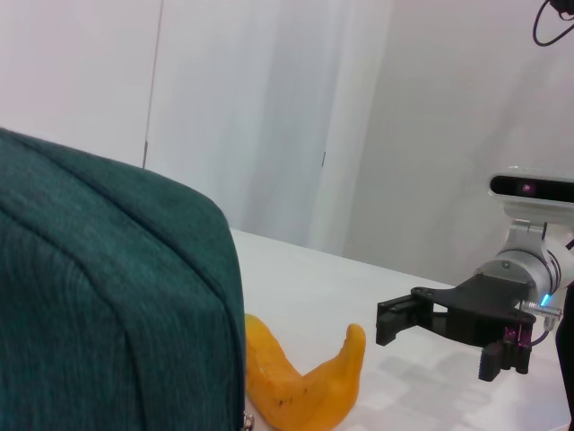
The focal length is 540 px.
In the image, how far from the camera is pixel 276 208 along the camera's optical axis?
3.851ft

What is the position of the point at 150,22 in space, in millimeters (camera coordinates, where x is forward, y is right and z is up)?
(692, -165, 245)

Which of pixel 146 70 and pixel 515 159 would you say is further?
pixel 515 159

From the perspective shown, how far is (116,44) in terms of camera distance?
0.653 m

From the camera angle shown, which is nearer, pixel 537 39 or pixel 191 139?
pixel 191 139

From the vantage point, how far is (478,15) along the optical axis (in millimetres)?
1427

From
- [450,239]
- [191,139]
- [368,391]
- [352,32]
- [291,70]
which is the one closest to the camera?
[368,391]

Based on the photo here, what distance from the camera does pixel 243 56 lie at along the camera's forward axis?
90.4cm

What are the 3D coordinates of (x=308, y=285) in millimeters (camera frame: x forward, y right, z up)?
(752, 38, -93)

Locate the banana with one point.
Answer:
[305, 378]

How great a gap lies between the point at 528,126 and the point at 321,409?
49.82 inches

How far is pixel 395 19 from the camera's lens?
149.0cm

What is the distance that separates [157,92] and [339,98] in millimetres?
667

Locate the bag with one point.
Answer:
(108, 296)

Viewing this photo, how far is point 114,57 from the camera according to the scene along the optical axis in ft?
2.150

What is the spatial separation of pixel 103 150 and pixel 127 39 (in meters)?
0.138

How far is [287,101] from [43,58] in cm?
58.0

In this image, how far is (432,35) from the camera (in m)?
1.465

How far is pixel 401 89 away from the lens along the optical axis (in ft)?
4.923
